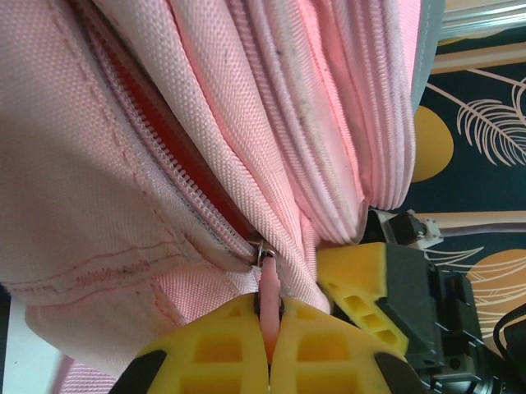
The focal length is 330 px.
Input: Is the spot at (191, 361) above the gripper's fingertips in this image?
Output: no
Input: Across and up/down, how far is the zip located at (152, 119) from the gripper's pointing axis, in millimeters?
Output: 32 mm to the left, 52 mm up
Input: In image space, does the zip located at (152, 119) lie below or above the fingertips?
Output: above
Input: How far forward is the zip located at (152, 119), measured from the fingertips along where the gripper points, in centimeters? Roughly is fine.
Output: roughly 2 cm
